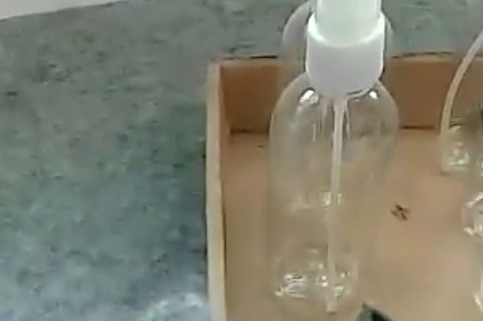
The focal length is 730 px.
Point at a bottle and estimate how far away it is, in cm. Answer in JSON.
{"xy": [335, 116], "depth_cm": 22.2}
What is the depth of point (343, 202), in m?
0.245
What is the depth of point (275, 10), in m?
0.433
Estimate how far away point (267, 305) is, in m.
0.290
